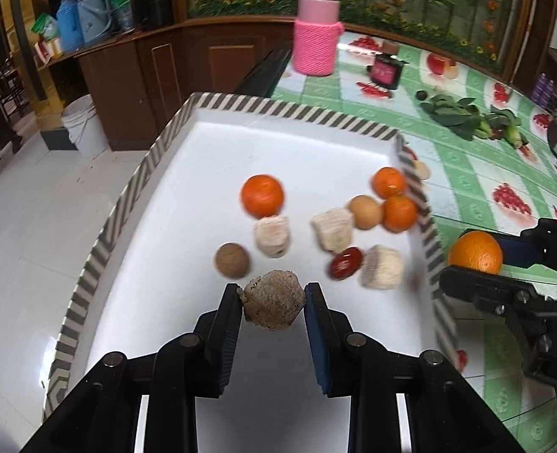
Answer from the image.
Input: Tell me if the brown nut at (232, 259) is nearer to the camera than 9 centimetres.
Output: nope
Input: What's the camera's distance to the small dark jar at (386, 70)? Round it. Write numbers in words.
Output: thirty-seven centimetres
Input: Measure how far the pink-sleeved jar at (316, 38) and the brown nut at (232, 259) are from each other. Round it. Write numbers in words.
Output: thirty-eight centimetres
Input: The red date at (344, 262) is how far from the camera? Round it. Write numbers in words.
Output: seventeen centimetres
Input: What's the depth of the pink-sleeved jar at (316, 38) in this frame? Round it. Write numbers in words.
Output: thirty-four centimetres
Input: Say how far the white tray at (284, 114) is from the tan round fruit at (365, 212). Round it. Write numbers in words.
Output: thirteen centimetres
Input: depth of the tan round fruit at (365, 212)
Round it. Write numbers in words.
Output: nineteen centimetres
